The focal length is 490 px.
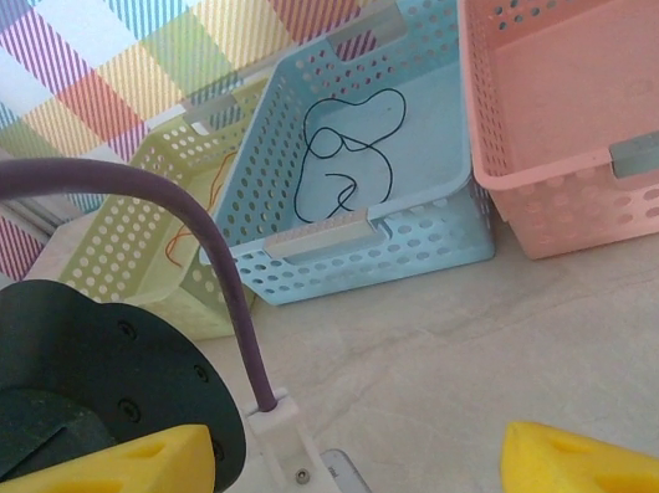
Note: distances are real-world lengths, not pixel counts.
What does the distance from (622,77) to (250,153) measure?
1.018ft

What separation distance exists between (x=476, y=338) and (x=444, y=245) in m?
0.064

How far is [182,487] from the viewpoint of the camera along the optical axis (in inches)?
3.13

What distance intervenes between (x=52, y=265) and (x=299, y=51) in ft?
1.700

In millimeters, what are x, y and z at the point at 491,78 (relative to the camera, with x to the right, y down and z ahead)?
(137, -141, 410)

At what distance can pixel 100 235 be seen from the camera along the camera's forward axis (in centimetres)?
54.3

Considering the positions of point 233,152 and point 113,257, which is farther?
point 233,152

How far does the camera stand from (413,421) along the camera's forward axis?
28.8cm

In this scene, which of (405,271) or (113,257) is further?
(113,257)

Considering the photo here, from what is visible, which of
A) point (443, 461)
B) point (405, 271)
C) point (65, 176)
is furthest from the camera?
point (405, 271)

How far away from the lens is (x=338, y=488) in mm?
176

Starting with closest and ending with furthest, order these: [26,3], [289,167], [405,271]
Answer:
[405,271]
[289,167]
[26,3]

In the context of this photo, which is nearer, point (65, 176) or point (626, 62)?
point (65, 176)

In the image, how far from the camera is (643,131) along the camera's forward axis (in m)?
0.326

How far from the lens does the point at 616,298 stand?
268 millimetres

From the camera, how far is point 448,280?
34.0 cm

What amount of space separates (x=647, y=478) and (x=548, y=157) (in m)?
0.326

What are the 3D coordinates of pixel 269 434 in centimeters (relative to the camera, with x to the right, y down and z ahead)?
(-2.1, 6.6, 16.9)

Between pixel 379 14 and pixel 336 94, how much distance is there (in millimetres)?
98

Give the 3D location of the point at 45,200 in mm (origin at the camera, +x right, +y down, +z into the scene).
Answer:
(-501, -81, 878)

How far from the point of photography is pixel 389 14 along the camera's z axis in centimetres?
48.5

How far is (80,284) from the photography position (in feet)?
1.672

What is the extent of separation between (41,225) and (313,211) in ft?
2.154
